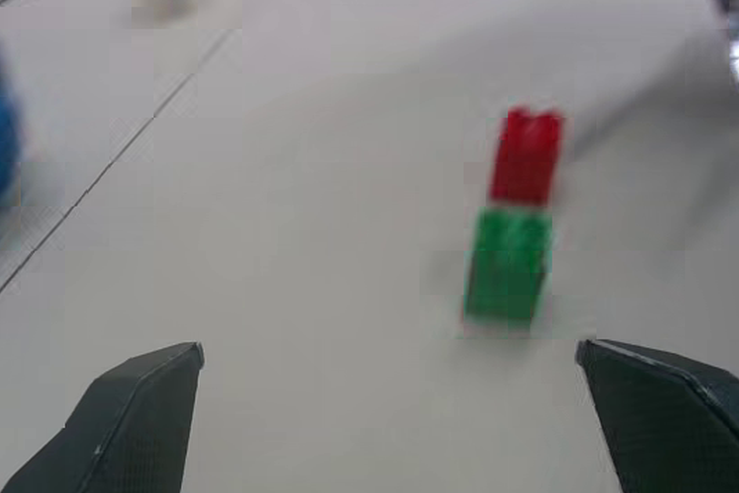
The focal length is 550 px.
Which way should the camera turn, right or left, for the green cube @ column 507, row 269 to still be visible after whatever is at the centre of the current view has left the frame? Right.
Suppose the image is mirrored top-to-bottom; is the red cube @ column 529, row 150 then positioned higher in it than the green cube @ column 507, row 269? No.
